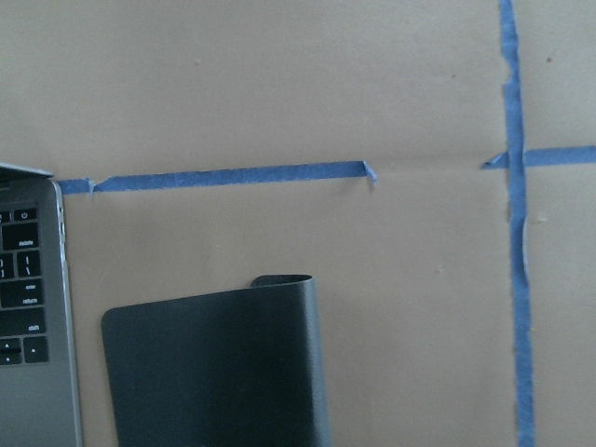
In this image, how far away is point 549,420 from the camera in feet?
0.821

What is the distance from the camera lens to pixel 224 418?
268 millimetres

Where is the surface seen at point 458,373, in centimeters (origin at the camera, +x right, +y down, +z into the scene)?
(9.5, 9.0, 25.6)

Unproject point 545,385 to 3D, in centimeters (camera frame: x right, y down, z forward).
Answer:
(14.4, 9.5, 25.1)

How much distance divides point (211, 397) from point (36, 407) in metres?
0.116

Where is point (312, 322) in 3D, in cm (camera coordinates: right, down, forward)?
(0.8, 5.8, 24.8)

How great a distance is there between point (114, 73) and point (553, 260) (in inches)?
11.77

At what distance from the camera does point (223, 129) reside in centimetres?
27.6

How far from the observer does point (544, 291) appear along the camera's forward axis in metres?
0.252

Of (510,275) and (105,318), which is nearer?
(510,275)

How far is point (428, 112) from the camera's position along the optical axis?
0.261 m

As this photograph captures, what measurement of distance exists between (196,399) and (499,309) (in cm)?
19.4

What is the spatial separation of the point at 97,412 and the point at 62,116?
19.7 centimetres

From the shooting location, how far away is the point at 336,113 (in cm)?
26.8

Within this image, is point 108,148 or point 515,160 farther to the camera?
point 108,148

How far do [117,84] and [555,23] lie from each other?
27.4 cm

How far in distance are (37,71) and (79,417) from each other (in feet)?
0.763

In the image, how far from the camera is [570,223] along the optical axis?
251 millimetres

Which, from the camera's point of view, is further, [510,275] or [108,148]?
[108,148]

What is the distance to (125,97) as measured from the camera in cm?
28.4

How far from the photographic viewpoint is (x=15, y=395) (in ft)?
0.916
